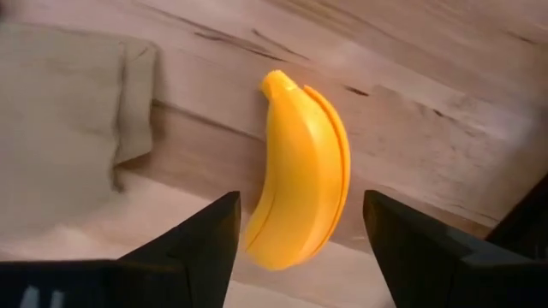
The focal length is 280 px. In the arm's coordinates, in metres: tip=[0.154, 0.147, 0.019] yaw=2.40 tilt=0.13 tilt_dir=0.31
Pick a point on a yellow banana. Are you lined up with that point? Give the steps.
Yellow banana: at (301, 172)
Going straight down, the gripper lands at: (306, 198)
Error right in the picture ≈ -0.002 m
Error up in the picture ≈ 0.010 m
Picture right, in the arm's axes = (cos(yaw), sin(yaw)) = (cos(2.40), sin(2.40)) = (-0.737, 0.675)
Picture up, in the arm's axes = (-sin(yaw), cos(yaw)) = (-0.675, -0.737)
Move = error right · picture right + error up · picture up = -0.002 · (-0.737, 0.675) + 0.010 · (-0.675, -0.737) = (-0.005, -0.009) m
New position = tip + move = (0.154, 0.147) + (-0.005, -0.009) = (0.149, 0.138) m
Distance to move = √((-0.005)² + (-0.009)²) = 0.010 m
Lined up (within 0.02 m)? 0.010 < 0.02, so yes
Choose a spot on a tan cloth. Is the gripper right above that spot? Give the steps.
Tan cloth: at (60, 121)
Going straight down, the gripper lands at: (306, 198)
Error right in the picture ≈ -0.107 m
Error up in the picture ≈ 0.024 m
Picture right, in the arm's axes = (cos(yaw), sin(yaw)) = (cos(2.40), sin(2.40)) = (-0.737, 0.675)
Picture up, in the arm's axes = (-sin(yaw), cos(yaw)) = (-0.675, -0.737)
Move = error right · picture right + error up · picture up = -0.107 · (-0.737, 0.675) + 0.024 · (-0.675, -0.737) = (0.063, -0.090) m
New position = tip + move = (0.154, 0.147) + (0.063, -0.090) = (0.217, 0.057) m
Distance to move = √(0.063² + (-0.090)²) = 0.110 m
Lined up (within 0.02 m)? 0.110 ≥ 0.02, so no
